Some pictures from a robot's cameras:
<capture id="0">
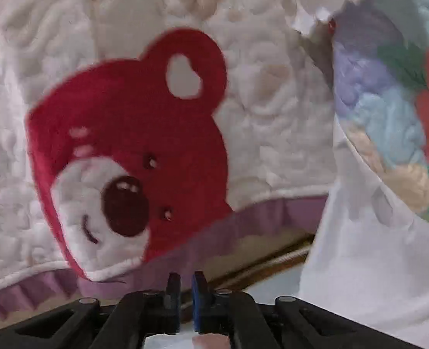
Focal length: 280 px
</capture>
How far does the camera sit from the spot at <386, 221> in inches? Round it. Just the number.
9

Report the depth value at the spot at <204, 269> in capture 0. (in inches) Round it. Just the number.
10

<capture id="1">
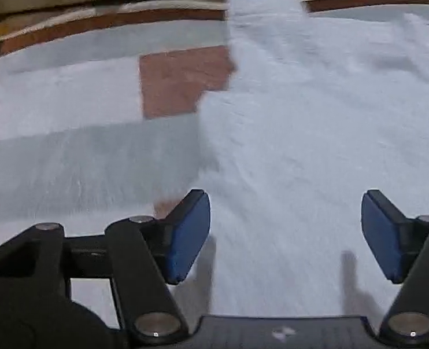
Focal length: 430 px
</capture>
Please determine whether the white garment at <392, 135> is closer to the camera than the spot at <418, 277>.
no

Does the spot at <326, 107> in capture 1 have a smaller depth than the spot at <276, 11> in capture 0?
no

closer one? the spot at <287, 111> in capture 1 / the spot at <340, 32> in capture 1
spot at <287, 111> in capture 1

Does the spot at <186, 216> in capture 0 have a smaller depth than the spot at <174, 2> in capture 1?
yes

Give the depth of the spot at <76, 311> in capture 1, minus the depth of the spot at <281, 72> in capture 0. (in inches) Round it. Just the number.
-6

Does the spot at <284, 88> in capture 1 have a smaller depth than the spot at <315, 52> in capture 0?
no

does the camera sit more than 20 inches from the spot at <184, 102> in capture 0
no

